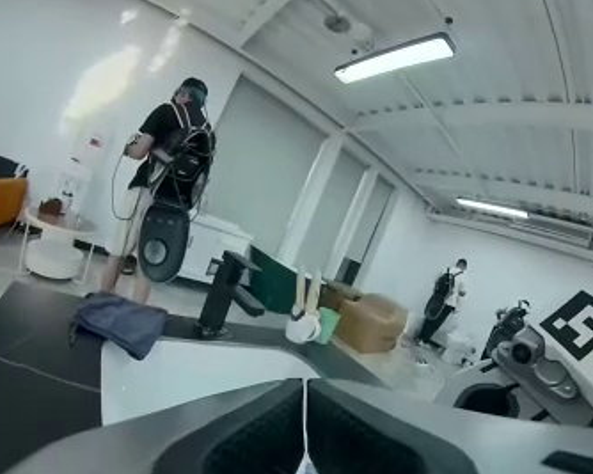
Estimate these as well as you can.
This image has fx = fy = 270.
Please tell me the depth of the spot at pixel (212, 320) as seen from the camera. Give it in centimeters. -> 53.9 centimeters
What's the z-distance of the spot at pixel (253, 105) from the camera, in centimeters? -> 317.7 centimeters
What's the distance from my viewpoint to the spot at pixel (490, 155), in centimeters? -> 292.9 centimeters
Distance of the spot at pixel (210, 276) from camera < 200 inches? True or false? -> true
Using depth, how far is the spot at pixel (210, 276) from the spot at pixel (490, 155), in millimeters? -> 3742 millimeters
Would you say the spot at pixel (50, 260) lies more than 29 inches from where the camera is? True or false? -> true
